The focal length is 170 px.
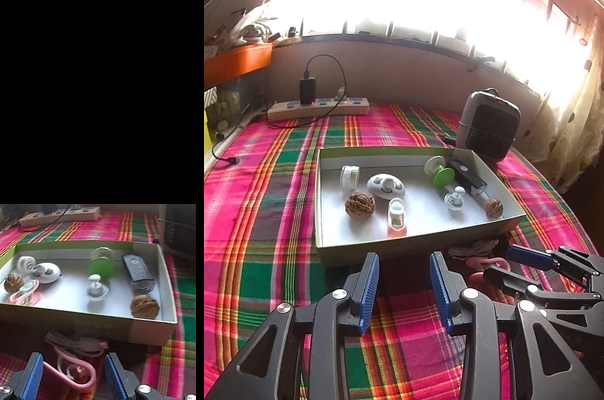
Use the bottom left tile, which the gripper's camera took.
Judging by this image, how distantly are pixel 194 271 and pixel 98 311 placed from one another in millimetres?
176

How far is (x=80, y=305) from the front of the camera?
0.191 m

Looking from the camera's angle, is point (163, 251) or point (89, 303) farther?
point (163, 251)

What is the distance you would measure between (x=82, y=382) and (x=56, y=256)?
0.208 meters

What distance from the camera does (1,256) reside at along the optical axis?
0.317m

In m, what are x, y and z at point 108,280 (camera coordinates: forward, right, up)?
(0.220, 0.014, 0.028)

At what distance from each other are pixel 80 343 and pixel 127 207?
522 mm

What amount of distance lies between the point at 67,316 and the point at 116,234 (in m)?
0.267

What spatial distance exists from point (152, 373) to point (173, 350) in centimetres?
3.3

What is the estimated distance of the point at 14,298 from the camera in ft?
0.589

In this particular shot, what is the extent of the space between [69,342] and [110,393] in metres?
0.060

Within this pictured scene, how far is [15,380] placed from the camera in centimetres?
7.8

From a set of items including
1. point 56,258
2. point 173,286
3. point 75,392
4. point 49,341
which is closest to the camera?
point 75,392

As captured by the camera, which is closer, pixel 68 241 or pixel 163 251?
pixel 68 241

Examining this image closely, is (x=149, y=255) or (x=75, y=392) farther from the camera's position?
(x=149, y=255)

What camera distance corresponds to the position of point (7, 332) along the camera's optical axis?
0.550ft

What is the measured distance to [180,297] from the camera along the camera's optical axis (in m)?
0.196

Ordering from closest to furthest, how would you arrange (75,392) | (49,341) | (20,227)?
(75,392) < (49,341) < (20,227)

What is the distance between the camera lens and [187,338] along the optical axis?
15.4 centimetres

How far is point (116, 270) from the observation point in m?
0.235

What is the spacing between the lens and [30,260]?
23.8cm

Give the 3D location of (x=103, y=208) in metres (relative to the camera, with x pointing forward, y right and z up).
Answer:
(0.532, 0.030, 0.329)

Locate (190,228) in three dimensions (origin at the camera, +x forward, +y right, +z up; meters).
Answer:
(0.214, 0.146, 0.114)
